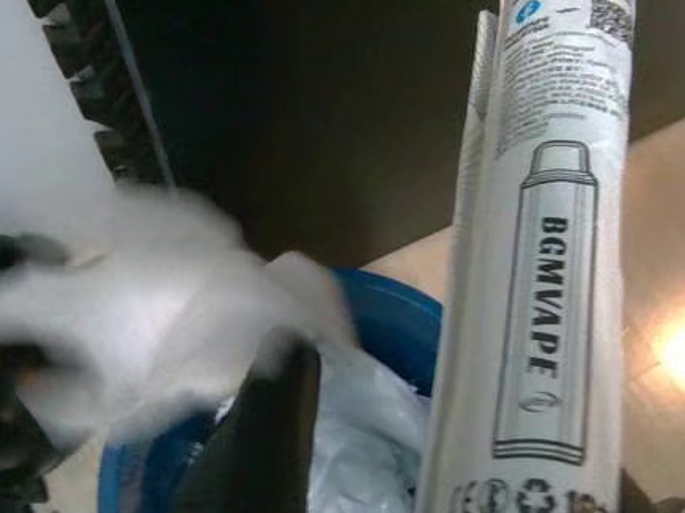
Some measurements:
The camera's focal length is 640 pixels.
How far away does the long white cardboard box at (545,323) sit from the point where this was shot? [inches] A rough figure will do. It's 3 in away.
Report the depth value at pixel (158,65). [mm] It's 333 mm away.
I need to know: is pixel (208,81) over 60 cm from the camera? No.
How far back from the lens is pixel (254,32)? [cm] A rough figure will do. Pixel (254,32) sits about 34 cm away.
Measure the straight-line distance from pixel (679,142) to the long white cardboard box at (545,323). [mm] Roughly 893 mm in a straight line.
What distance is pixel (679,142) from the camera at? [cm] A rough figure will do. 85 cm, roughly.
